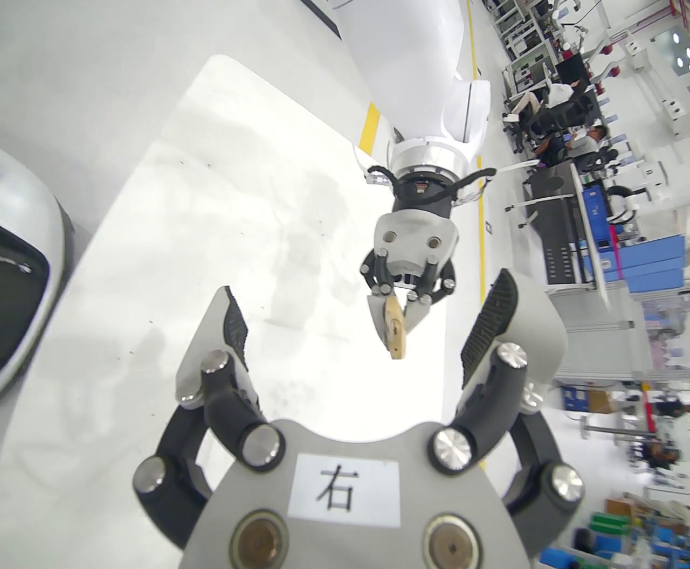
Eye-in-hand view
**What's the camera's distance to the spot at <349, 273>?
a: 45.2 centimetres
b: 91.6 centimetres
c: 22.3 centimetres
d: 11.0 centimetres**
a

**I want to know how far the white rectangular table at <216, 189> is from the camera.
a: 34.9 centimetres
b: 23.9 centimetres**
a

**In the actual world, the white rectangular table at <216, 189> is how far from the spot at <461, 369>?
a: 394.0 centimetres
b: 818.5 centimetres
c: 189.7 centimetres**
c

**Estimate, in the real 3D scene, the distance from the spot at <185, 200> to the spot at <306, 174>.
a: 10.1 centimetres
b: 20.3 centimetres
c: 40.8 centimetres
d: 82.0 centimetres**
b

